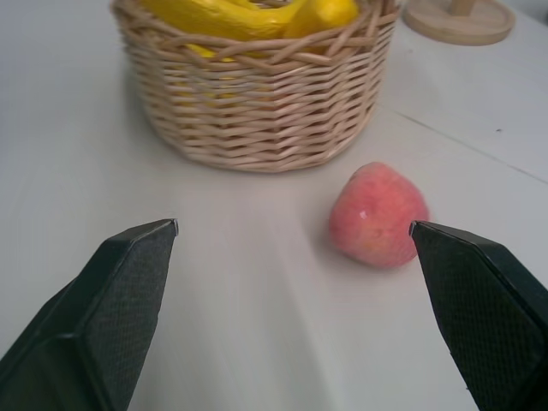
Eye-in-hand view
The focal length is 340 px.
Estimate the distance between the camera and the spot at column 133, row 296.
Options: 7.1 cm | 12.4 cm | 4.0 cm | 21.8 cm
7.1 cm

From where this photo was taken, how far away is the spot at column 351, row 241?
Options: 33.8 cm | 10.1 cm | 18.5 cm
18.5 cm

From where the camera stands, is the spot at column 168, row 261 or the spot at column 148, row 77 closer?
Options: the spot at column 148, row 77 | the spot at column 168, row 261
the spot at column 168, row 261

How far is the spot at column 247, row 274 located from the spot at column 157, row 69?
Options: 25.4 cm | 46.9 cm | 13.8 cm | 7.5 cm
13.8 cm

